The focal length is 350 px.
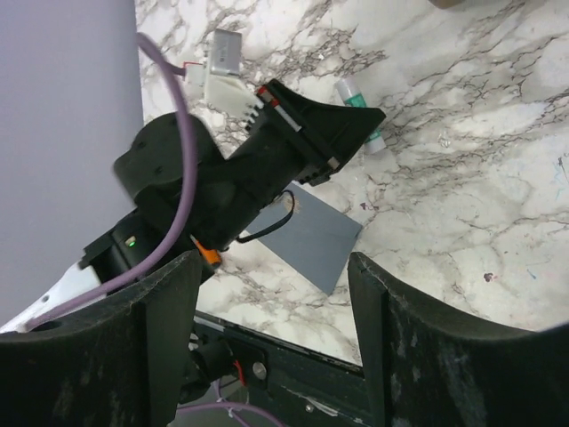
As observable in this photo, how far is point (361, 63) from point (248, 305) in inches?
15.89

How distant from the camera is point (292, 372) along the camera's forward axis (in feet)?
1.74

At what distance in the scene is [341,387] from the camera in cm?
47.3

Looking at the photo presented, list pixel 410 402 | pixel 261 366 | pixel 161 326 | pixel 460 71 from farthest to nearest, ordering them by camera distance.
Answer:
pixel 261 366
pixel 460 71
pixel 161 326
pixel 410 402

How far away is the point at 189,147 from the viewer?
0.720 feet

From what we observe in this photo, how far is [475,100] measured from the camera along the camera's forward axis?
33.5 cm

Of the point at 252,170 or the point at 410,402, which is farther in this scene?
the point at 252,170

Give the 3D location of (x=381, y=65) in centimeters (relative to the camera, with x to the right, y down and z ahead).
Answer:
(10.7, -17.0, 39.2)

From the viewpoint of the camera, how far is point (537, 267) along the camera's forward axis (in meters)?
0.32

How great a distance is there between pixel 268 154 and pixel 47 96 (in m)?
0.59

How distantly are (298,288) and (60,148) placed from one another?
1.767 feet

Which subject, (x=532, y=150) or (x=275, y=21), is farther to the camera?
(x=275, y=21)

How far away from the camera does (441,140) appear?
35.9cm

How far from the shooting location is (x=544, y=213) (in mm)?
309

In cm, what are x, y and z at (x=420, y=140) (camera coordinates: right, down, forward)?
(14.4, -8.1, 37.3)

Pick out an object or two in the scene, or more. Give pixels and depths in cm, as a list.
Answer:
- stick (352, 93): 40.8 cm

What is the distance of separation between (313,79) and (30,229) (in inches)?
22.74

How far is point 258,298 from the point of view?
566 mm
